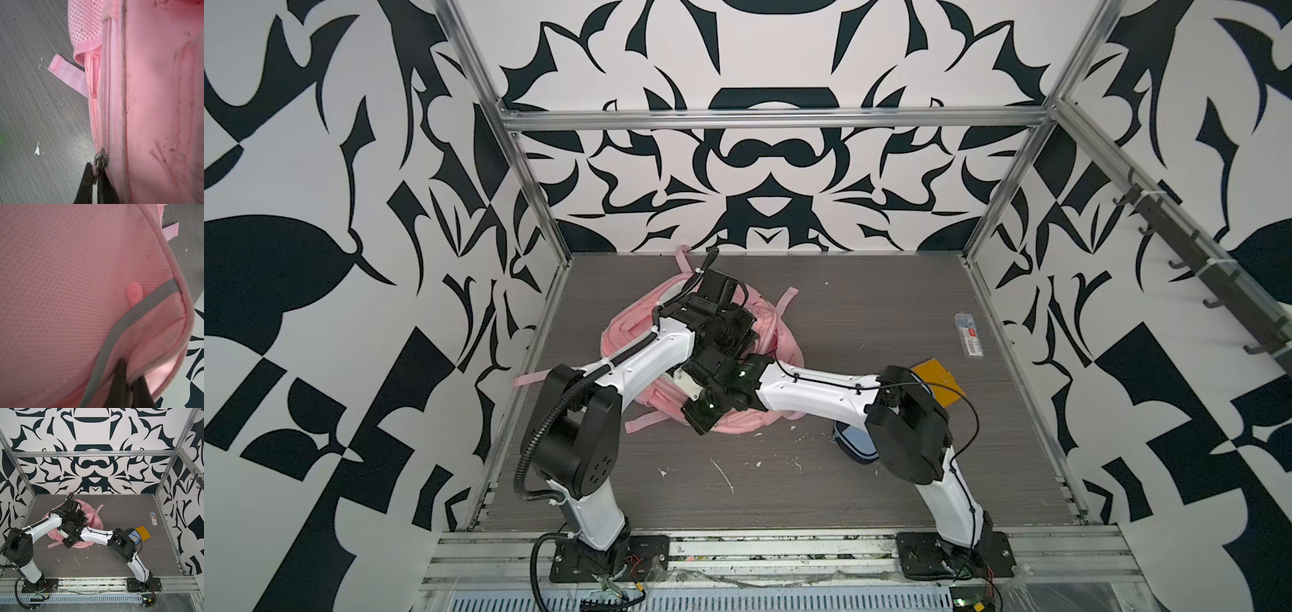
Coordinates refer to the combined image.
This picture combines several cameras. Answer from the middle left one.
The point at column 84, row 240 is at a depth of 7 cm.
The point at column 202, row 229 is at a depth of 28 cm.
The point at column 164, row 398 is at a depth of 57 cm.
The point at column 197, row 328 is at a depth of 54 cm.
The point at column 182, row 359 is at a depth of 8 cm.
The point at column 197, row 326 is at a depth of 54 cm.
